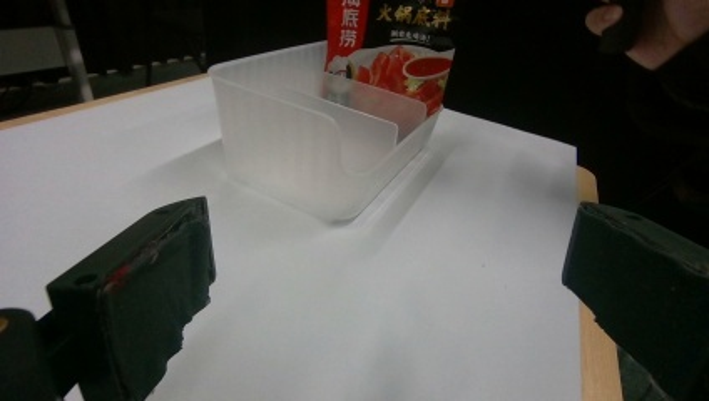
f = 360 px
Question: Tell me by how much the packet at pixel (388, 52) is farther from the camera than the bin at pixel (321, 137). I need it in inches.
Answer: 6

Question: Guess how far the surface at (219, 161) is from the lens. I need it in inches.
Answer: 13

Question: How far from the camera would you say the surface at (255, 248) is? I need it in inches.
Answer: 10

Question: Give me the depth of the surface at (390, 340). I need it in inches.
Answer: 8

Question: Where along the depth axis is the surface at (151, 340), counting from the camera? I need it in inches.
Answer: 3

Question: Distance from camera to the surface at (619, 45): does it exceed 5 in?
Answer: yes

